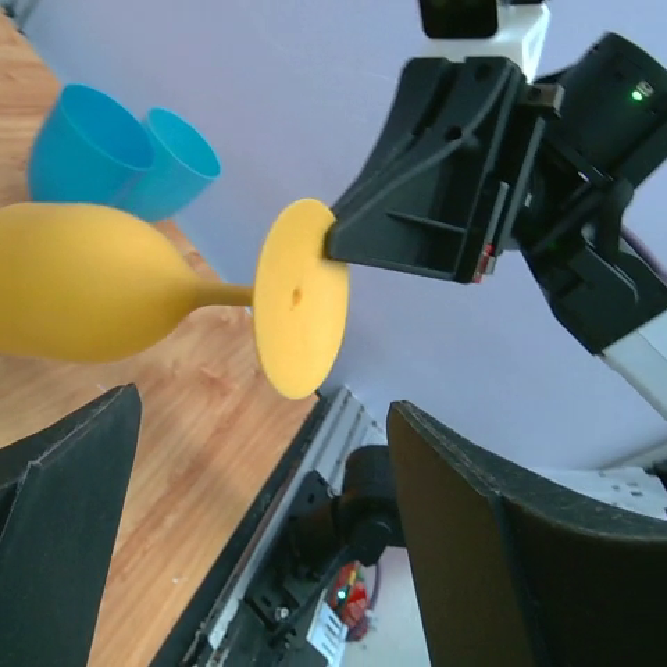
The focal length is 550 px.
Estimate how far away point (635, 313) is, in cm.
32.6
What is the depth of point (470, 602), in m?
0.088
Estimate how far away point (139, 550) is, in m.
0.420
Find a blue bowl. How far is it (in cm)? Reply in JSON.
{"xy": [71, 173], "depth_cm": 39.9}
